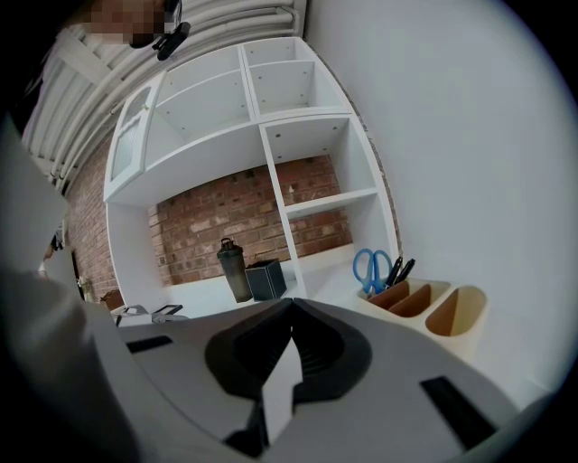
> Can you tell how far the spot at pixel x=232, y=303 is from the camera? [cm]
The depth is 45.3 cm.
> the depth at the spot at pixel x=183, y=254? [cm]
About 60.0 cm from the camera.
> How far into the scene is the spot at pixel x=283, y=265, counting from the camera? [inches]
Looks like 21.9 in.
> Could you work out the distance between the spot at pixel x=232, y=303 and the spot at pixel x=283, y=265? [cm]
That's roughly 24.8 cm.
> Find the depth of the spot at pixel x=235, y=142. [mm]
The spot at pixel x=235, y=142 sits about 355 mm away.
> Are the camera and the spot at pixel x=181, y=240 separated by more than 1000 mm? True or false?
false
